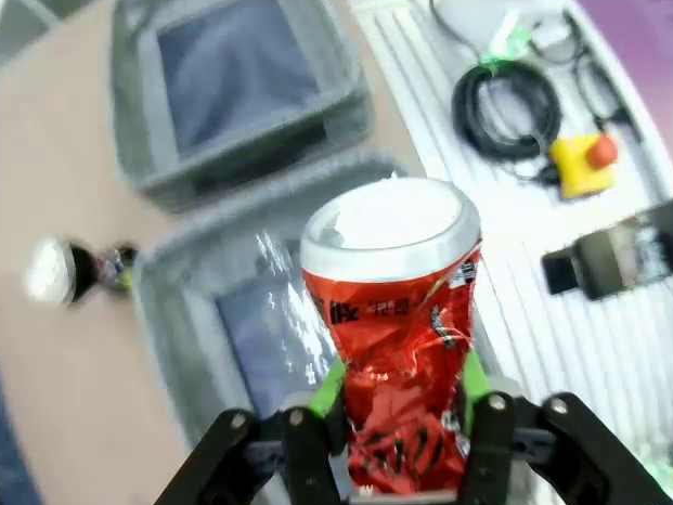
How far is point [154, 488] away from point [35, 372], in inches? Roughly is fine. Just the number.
8
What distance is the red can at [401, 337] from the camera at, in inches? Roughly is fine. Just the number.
4
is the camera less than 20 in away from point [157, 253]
Yes
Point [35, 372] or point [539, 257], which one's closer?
point [35, 372]
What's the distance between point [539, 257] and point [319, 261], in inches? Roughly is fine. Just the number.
18
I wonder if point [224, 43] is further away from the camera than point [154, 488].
Yes
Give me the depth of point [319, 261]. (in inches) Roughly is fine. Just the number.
4
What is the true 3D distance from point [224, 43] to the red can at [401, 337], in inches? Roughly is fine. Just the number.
16
